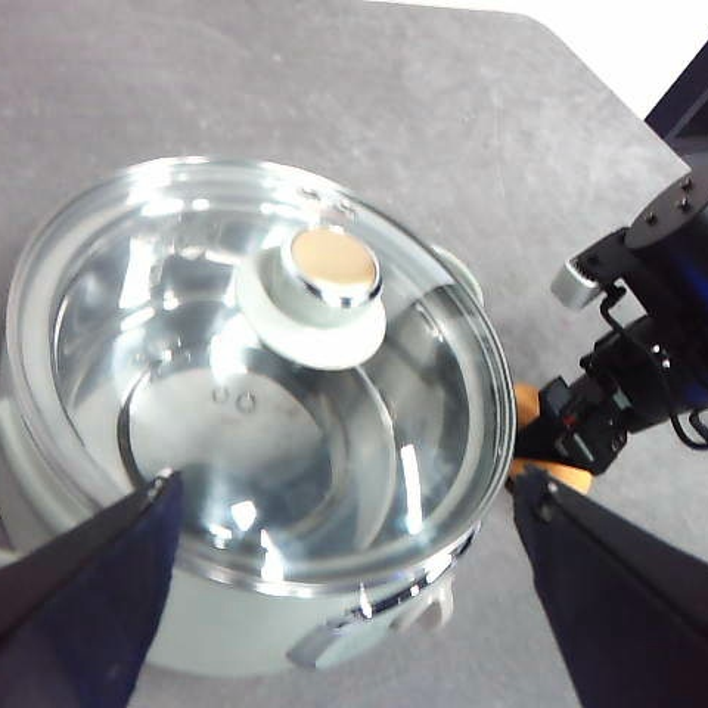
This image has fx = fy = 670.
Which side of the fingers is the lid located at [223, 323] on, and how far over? 7.9 cm to the left.
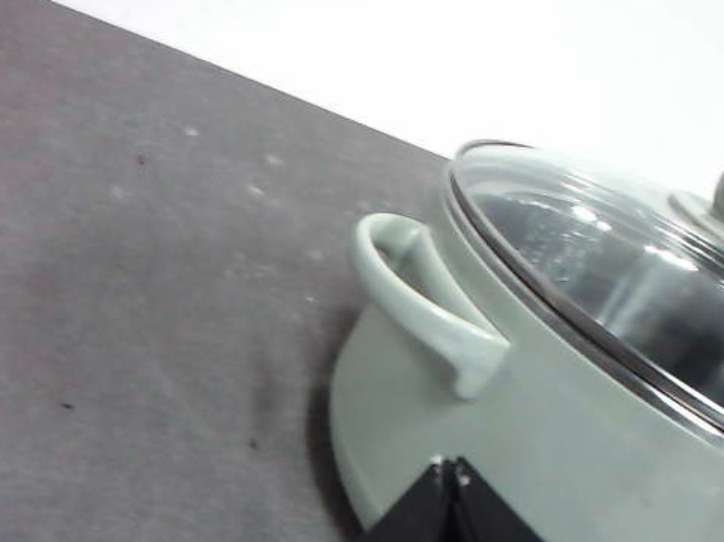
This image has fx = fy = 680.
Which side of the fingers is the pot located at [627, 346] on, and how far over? 4.9 cm to the right.
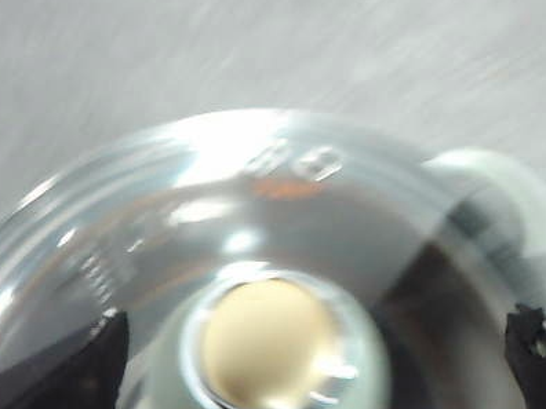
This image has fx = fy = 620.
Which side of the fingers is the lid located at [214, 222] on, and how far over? 5.0 cm to the left.
